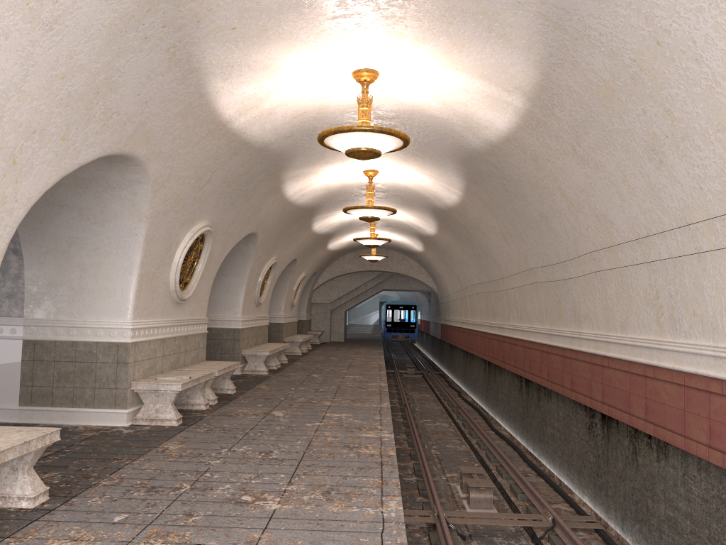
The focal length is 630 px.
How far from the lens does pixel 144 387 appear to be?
7.45 meters

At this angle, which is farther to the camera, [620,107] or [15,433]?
[620,107]

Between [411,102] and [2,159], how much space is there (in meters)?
4.70

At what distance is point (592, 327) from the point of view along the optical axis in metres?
7.78

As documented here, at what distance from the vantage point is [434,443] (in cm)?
1237

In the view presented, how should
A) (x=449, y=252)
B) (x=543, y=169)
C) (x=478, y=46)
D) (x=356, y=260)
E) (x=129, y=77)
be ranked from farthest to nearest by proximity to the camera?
(x=356, y=260) → (x=449, y=252) → (x=543, y=169) → (x=478, y=46) → (x=129, y=77)

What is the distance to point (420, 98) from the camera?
7.46 meters

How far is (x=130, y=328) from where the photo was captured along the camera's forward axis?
7410 mm

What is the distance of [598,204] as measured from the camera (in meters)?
6.63

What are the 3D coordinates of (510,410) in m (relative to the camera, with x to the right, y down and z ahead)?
(3.03, 2.84, 12.97)

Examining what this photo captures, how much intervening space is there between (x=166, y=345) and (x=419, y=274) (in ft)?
59.0

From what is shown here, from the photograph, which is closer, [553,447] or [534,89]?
[534,89]

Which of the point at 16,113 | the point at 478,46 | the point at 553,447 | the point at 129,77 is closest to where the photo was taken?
the point at 16,113

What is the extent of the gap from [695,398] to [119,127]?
544 cm

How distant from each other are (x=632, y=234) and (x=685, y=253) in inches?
36.1

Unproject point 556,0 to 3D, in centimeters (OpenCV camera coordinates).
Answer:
(138, -194, 448)

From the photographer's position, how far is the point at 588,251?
748cm

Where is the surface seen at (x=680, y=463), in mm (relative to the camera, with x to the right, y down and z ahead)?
(2873, 1720, 5681)

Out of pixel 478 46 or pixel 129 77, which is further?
pixel 478 46

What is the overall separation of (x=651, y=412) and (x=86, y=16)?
19.2 feet

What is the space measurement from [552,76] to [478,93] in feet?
4.25

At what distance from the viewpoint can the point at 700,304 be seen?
5136 millimetres

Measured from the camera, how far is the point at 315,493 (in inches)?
192
